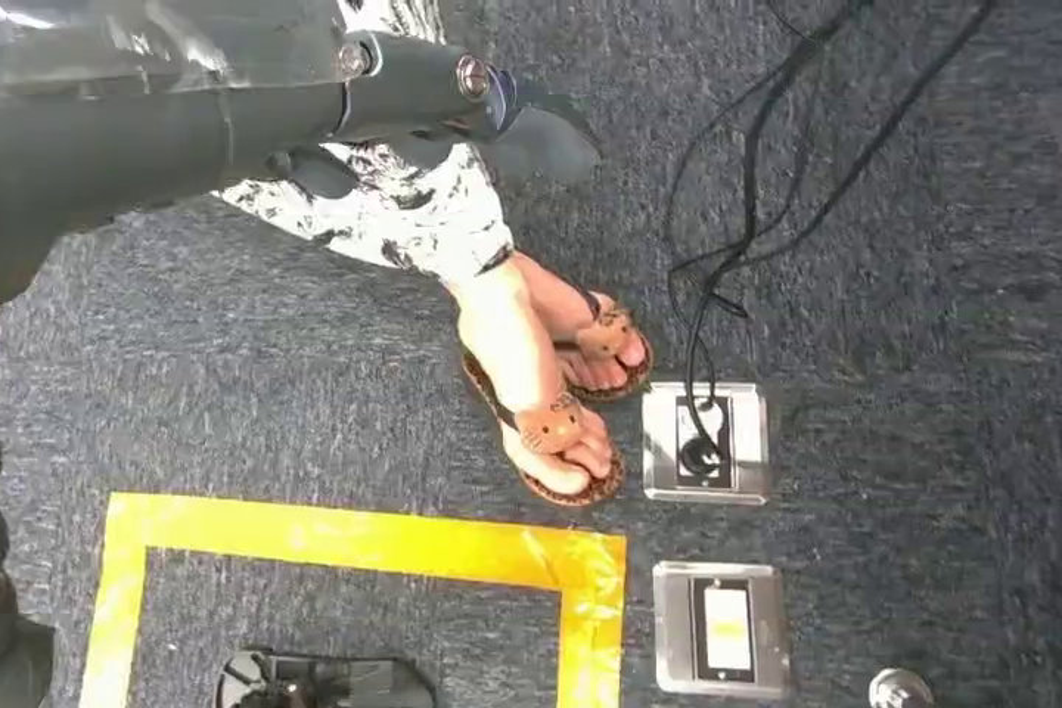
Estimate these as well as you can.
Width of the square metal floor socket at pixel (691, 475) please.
About 4.7 inches
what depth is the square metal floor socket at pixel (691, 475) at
About 25.6 inches
